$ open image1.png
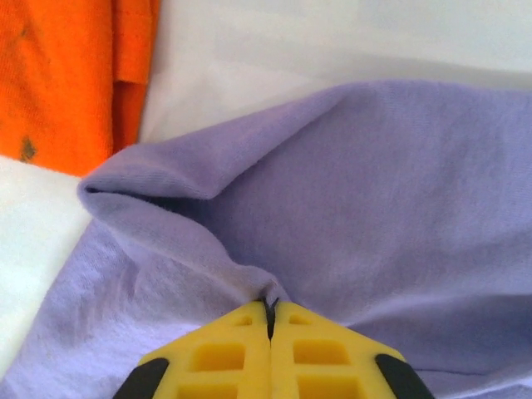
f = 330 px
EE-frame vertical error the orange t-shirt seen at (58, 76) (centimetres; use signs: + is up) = +6.3
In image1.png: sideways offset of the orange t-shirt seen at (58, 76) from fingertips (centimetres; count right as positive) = -6.7
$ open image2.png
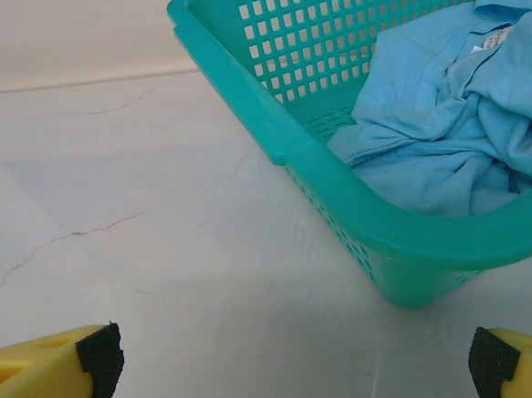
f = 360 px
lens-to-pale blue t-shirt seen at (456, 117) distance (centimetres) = 21.7
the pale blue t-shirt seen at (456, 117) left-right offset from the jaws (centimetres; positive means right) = +9.9
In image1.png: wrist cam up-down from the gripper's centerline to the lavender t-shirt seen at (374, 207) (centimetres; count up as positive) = +2.7
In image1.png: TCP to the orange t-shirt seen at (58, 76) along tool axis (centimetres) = 3.8
